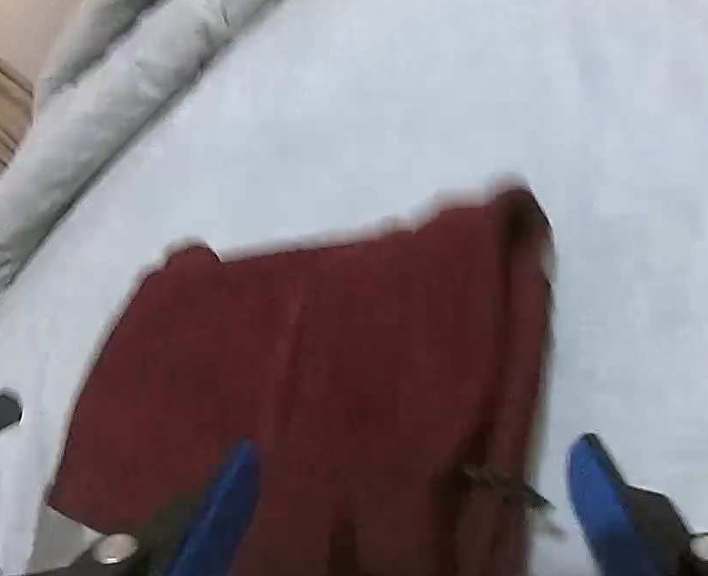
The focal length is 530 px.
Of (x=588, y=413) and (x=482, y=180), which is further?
(x=482, y=180)

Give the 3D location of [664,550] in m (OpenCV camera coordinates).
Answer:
(0.049, 0.042, 0.067)

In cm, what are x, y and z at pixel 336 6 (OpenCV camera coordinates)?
(-3.2, -37.3, 63.7)

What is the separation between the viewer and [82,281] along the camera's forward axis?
1.967 feet

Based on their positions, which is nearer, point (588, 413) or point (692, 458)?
point (692, 458)

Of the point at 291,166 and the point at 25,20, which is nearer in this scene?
the point at 291,166

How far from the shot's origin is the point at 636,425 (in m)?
0.198

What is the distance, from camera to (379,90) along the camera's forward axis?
46.3cm

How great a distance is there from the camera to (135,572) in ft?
0.236

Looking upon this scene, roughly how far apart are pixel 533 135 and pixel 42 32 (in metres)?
1.736

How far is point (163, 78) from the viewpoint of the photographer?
73.7 cm

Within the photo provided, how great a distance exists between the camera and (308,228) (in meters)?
0.407

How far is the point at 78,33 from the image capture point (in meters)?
0.887

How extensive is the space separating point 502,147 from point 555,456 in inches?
8.38

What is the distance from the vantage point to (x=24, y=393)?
1.773 ft

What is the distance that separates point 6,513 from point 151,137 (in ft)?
1.770

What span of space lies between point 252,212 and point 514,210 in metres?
0.287

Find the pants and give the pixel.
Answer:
(327, 419)
